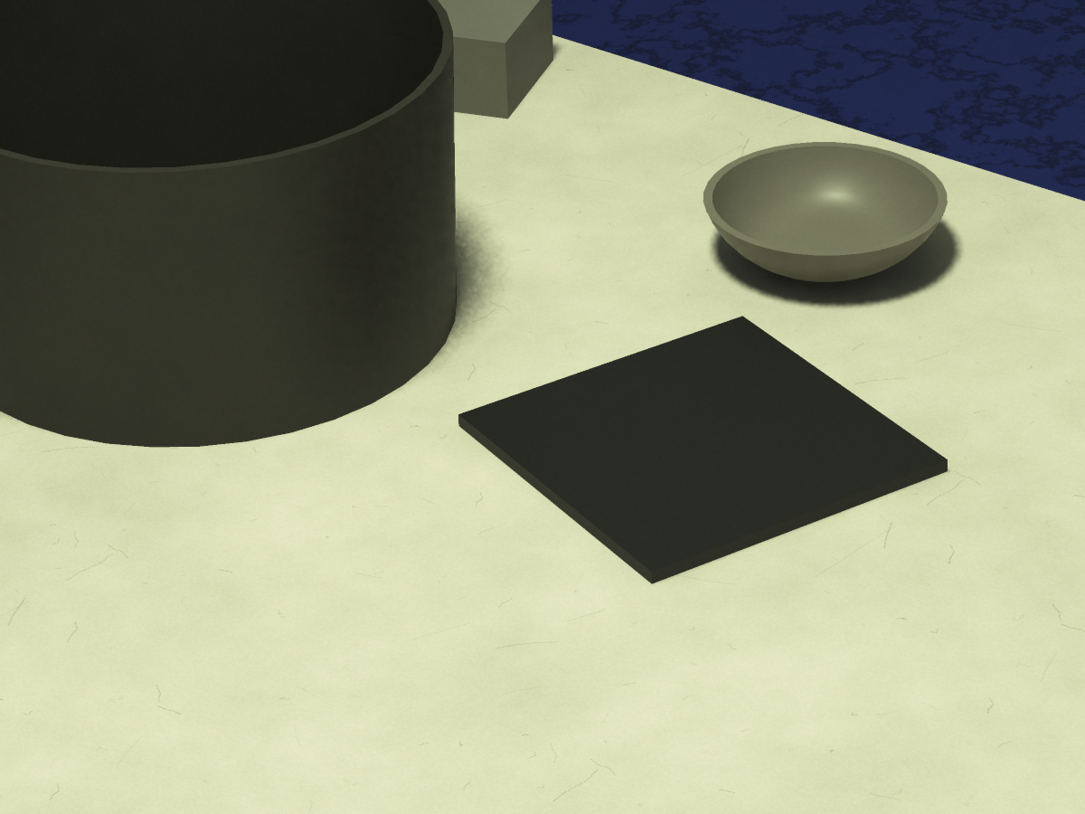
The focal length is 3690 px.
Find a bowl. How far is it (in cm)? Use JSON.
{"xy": [825, 209], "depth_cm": 123.2}
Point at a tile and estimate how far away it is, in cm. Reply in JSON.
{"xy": [700, 447], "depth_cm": 110.6}
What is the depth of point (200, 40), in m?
1.231
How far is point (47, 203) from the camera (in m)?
1.084
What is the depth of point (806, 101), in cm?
322.8
